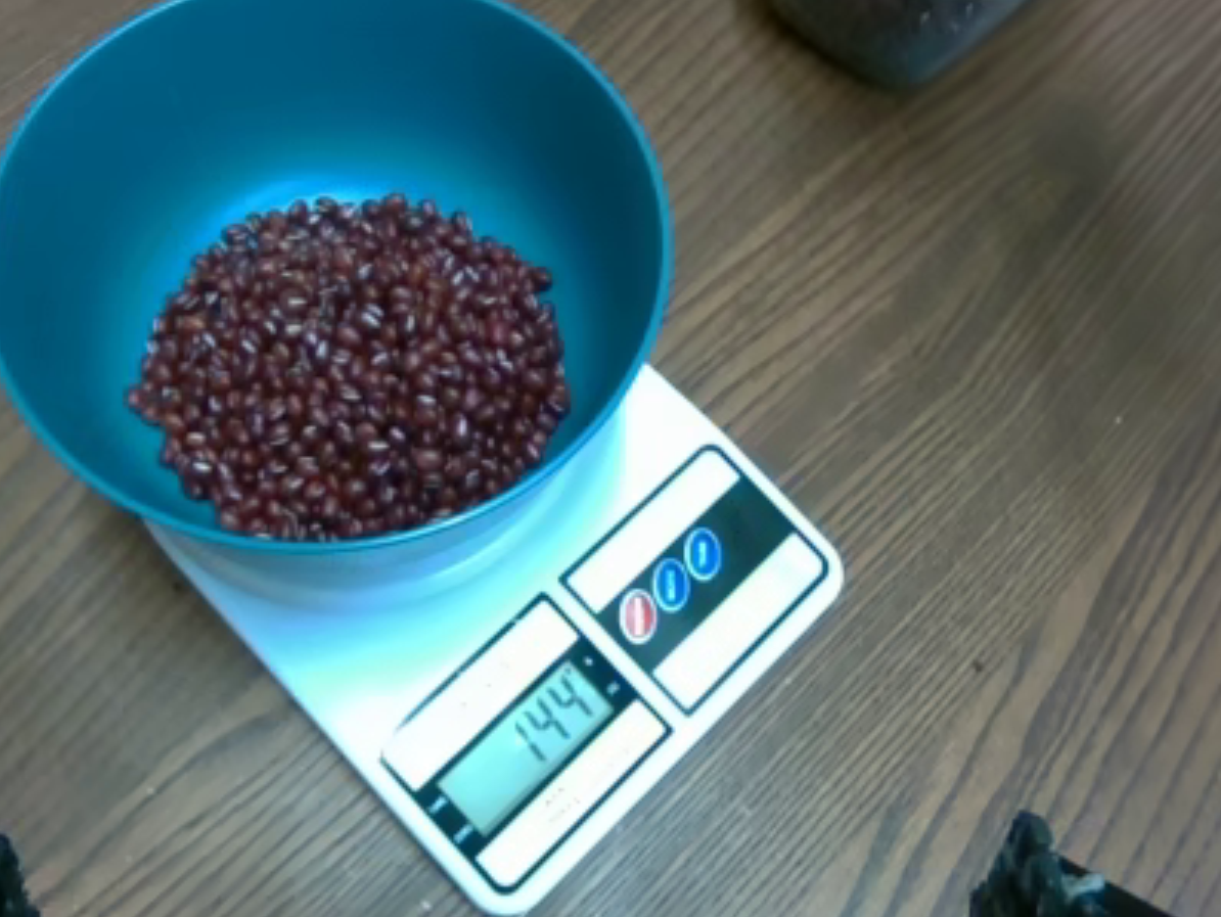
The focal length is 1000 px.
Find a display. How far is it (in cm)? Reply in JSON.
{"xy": [547, 725], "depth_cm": 29.0}
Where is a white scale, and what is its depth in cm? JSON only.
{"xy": [510, 673], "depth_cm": 29.1}
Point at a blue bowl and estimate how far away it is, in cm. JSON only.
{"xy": [280, 93], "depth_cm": 29.3}
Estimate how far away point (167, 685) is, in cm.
30.5
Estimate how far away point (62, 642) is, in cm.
30.8
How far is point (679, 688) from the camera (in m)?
0.296
